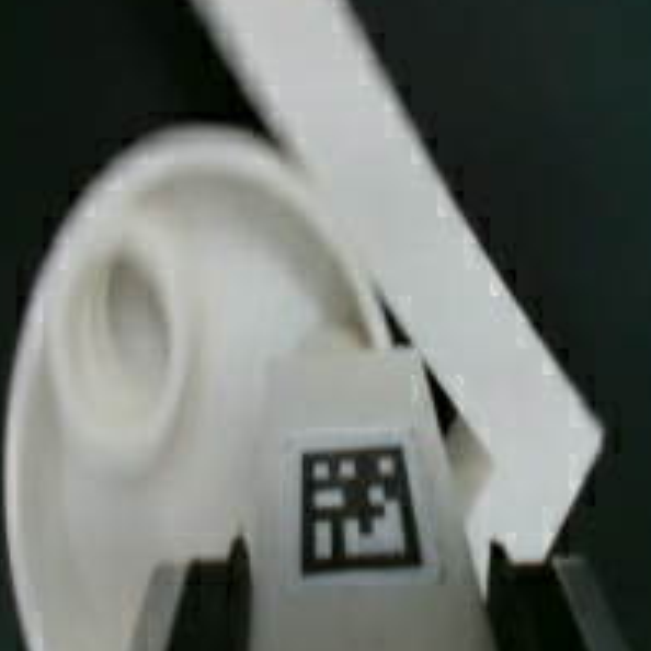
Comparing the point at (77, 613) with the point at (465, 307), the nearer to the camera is the point at (465, 307).
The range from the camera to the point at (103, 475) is 152 mm.
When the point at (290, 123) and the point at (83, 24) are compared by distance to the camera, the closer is the point at (290, 123).
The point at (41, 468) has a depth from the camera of 140 mm.
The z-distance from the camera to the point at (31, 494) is 137 mm.
